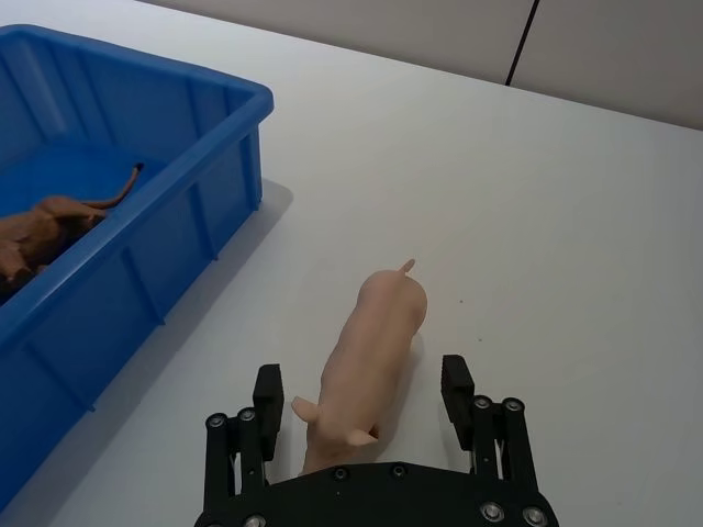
Operator: Quick one: depth of the pink pig at pixel 378,324, in millimetres?
Robot: 159 mm
Operator: Depth estimate for the spot at pixel 268,470, please. (Unit: millimetres)
Robot: 169 mm
Operator: Estimate how far from the lens the spot at pixel 483,436 is. (Unit: millimetres)
Robot: 139 mm
Operator: What's the camera's distance to the spot at pixel 476,299, in millimetres?
Robot: 235 mm
